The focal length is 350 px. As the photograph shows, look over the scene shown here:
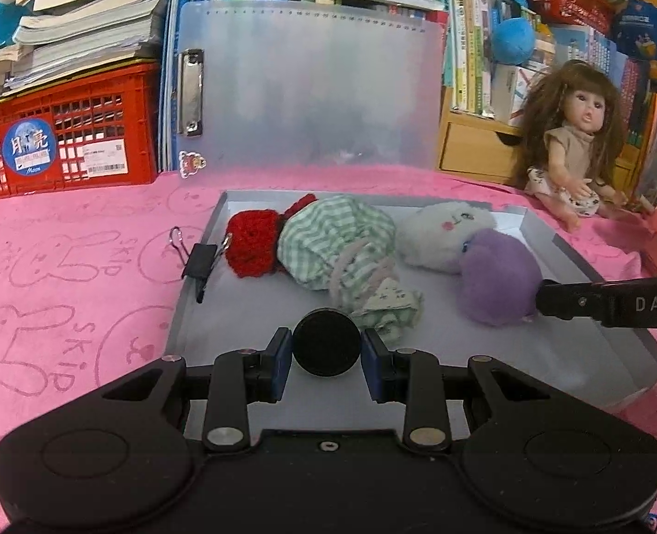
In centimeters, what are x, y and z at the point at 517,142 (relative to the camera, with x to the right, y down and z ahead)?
(28.2, -18.2, 43.5)

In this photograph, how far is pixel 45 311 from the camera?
0.176 metres

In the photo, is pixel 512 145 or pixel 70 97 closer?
pixel 70 97

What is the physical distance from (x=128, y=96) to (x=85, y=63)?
0.224 feet

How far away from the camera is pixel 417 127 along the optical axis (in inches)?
15.62

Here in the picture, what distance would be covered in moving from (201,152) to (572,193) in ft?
1.419

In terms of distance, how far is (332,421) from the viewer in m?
0.148

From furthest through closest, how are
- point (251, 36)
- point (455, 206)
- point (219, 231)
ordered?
point (251, 36), point (455, 206), point (219, 231)

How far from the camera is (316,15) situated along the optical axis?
1.023 ft

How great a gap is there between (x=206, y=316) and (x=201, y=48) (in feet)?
0.928

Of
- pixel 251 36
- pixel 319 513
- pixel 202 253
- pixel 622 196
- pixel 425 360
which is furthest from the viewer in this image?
pixel 622 196

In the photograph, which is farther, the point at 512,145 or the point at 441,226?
the point at 512,145

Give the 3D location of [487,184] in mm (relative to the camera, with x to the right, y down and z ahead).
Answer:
(216, -110, 424)

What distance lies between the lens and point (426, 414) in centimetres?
6.8

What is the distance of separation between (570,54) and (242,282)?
59.3 centimetres

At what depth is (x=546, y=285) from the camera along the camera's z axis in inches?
7.45

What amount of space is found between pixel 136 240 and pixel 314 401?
0.666ft

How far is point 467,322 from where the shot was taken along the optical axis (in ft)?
0.679

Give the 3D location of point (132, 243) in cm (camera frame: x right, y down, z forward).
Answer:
(-16.3, -1.8, 25.3)

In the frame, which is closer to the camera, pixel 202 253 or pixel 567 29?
pixel 202 253

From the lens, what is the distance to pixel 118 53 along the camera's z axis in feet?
0.833

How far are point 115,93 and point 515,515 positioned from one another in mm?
432

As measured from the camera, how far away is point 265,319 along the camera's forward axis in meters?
0.195
